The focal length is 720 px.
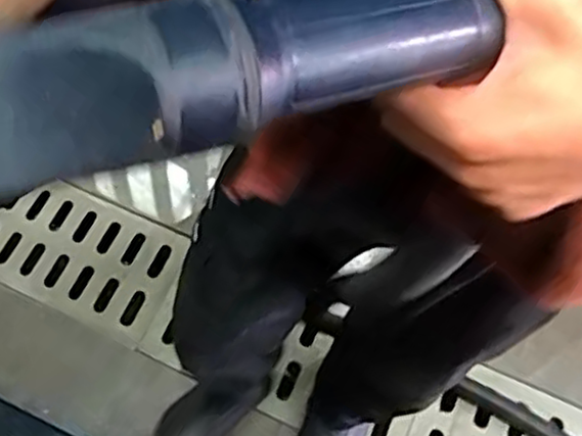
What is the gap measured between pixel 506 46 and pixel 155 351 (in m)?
1.194

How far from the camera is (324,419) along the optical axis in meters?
1.292

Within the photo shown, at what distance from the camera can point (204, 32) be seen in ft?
0.791

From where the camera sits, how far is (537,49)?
0.984 feet

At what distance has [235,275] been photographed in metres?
0.737

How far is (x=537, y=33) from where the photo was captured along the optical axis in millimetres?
297

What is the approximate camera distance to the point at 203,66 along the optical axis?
9.25 inches

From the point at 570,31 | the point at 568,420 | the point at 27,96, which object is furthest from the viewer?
the point at 568,420

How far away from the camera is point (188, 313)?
33.46 inches

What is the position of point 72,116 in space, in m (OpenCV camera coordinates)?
(-0.073, -0.034, 0.229)

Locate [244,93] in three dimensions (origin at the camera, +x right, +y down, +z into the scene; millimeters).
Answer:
(-16, -43, 246)

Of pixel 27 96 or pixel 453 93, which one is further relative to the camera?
pixel 453 93

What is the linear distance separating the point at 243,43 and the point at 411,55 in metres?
0.082

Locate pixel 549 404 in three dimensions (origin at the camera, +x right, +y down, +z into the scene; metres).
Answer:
(0.458, 0.335, 1.400)

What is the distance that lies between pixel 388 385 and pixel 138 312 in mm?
661

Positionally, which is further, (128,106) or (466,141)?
(466,141)

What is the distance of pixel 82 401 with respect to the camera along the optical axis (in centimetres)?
132.1

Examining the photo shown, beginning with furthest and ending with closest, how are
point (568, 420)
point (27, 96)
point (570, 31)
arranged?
point (568, 420), point (570, 31), point (27, 96)

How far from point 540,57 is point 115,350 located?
1203 millimetres

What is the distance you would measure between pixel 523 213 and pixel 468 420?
3.626 feet

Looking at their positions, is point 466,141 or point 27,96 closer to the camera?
point 27,96

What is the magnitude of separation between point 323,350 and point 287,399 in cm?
11.1

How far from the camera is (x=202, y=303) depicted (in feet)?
2.698
